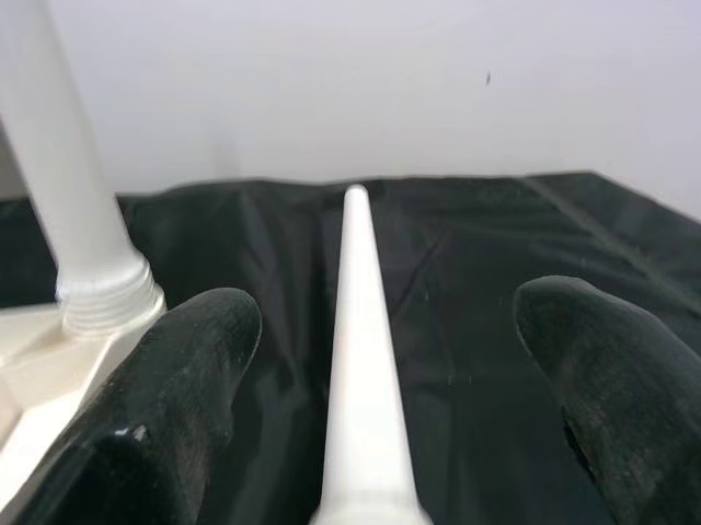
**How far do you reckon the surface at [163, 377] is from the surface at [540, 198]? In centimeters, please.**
That's roughly 49.7 centimeters.

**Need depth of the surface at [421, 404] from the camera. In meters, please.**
That's 0.241 meters.

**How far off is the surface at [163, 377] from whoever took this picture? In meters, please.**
Around 0.063 meters.

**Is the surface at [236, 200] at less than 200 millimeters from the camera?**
No.

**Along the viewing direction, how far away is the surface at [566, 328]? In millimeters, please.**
About 83 millimeters from the camera.

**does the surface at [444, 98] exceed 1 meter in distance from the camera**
No.

